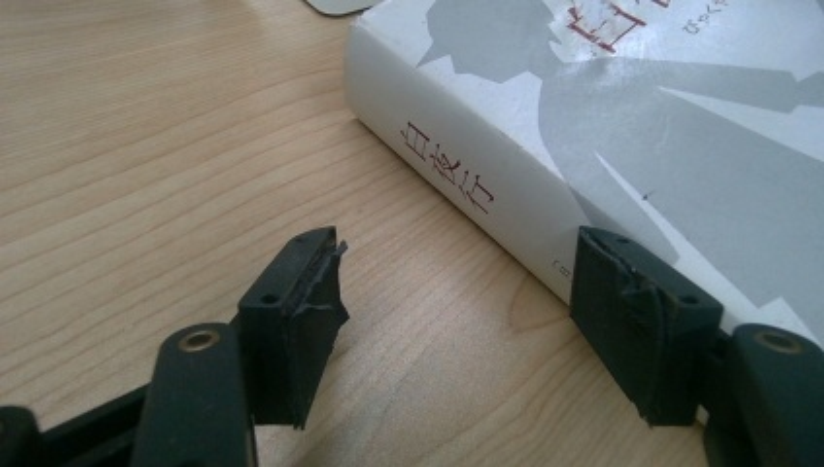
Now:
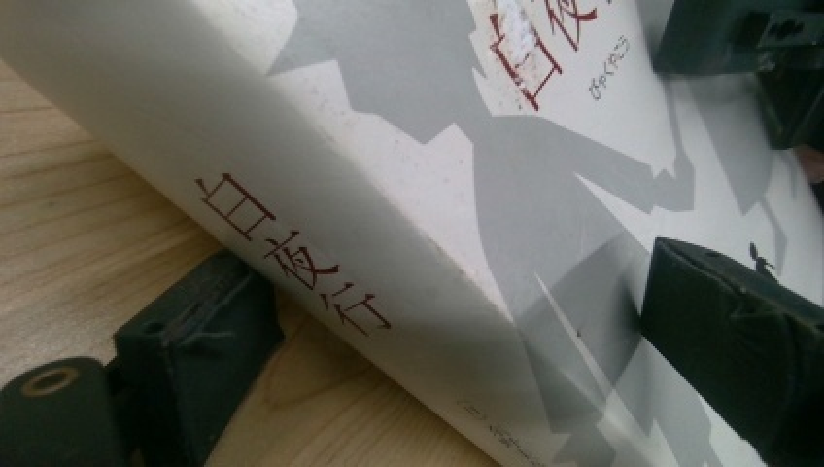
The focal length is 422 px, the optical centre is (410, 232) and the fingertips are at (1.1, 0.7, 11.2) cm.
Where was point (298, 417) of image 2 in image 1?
[538, 339]
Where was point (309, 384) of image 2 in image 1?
[543, 315]
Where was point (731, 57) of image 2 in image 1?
out of view
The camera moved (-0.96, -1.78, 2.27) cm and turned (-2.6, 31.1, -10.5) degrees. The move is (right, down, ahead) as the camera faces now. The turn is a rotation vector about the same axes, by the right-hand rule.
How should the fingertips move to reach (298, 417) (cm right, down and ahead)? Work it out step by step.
In image 1: (538, 339)
Lens distortion: small
Without the rotation = (538, 339) rotated by (2.6, -31.1, 10.5) degrees = (284, 318)
Disparity in y = 318 - 417 = -99 px
Pixels from centre = 318 - 232 = 86 px
Depth = (focal length · move down - pixels from centre · move ahead) / disparity = (422 · (-1.78) - 86 · 2.27) / (-99) = (-751.16 - 195.22) / (-99) = -946.38 / (-99) = 9.6 cm
Right of the camera = (x - centre x) · depth / focal length = (298 - 410) · 9.6 / 422 = -2.5 cm
Down from the camera = (y - centre y) · depth / focal length = (417 - 232) · 9.6 / 422 = 4.2 cm
From the fingertips = (right, down, depth) - fingertips = (-2.5, 4.2, 9.6) - (1.1, 0.7, 11.2) = (-3.6, 3.5, -1.6) cm
Between the fingers? no
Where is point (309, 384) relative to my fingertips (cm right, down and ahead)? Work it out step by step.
In image 1: (543, 315)
Lens distortion: small
Without the rotation = (543, 315) rotated by (2.6, -31.1, 10.5) degrees = (293, 295)
Disparity in y = 295 - 384 = -89 px
Pixels from centre = 295 - 232 = 63 px
Depth = (focal length · move down - pixels from centre · move ahead) / disparity = (422 · (-1.78) - 63 · 2.27) / (-89) = (-751.16 - 143.01) / (-89) = -894.17 / (-89) = 10.0 cm
Right of the camera = (x - centre x) · depth / focal length = (309 - 410) · 10.0 / 422 = -2.4 cm
Down from the camera = (y - centre y) · depth / focal length = (384 - 232) · 10.0 / 422 = 3.6 cm
From the fingertips = (right, down, depth) - fingertips = (-2.4, 3.6, 10.0) - (1.1, 0.7, 11.2) = (-3.5, 2.9, -1.2) cm
Between the fingers? no
